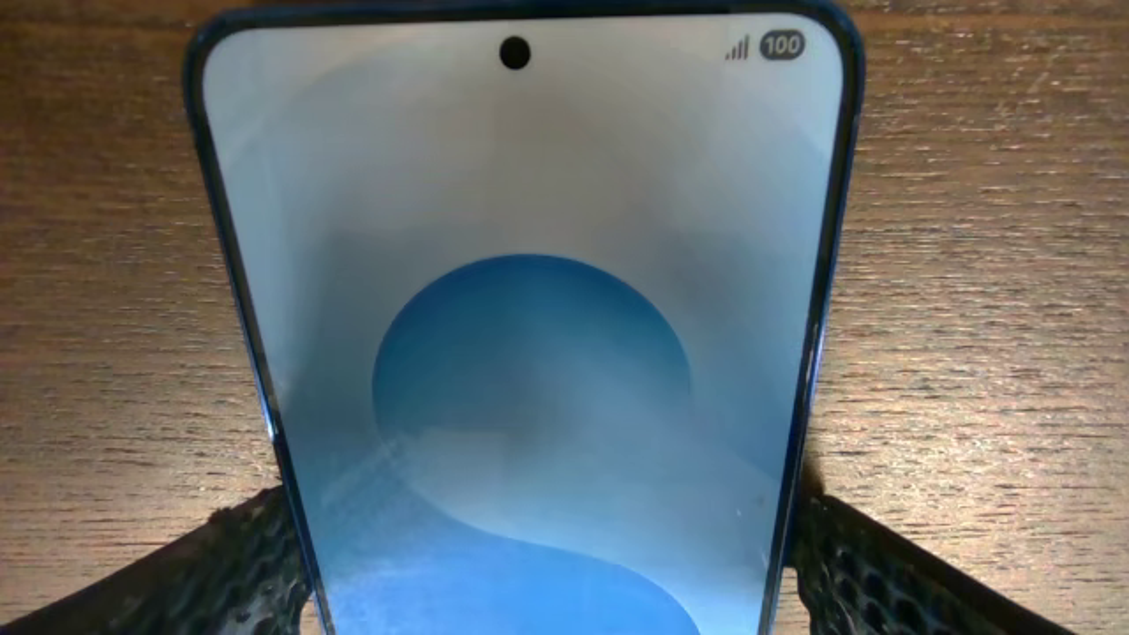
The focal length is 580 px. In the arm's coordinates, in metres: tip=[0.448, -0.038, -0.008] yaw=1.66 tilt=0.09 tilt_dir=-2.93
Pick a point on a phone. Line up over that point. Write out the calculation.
Phone: pixel (526, 186)
Spot straight below the gripper: (559, 521)
Gap right in the picture: about -0.004 m
Gap up in the picture: about 0.056 m
Picture right, in the arm's axes = (cos(yaw), sin(yaw)) = (cos(1.66), sin(1.66)) = (-0.089, 0.996)
Picture up, in the arm's axes = (-sin(yaw), cos(yaw)) = (-0.996, -0.089)
Move = gap right * picture right + gap up * picture up = -0.004 * (-0.089, 0.996) + 0.056 * (-0.996, -0.089) = (-0.055, -0.009) m
Goal = tip + move = (0.448, -0.038) + (-0.055, -0.009) = (0.393, -0.047) m
Distance to move = sqrt((-0.055)^2 + (-0.009)^2) = 0.056 m
Lined up already (within 0.02 m)? 0.056 >= 0.02, so no
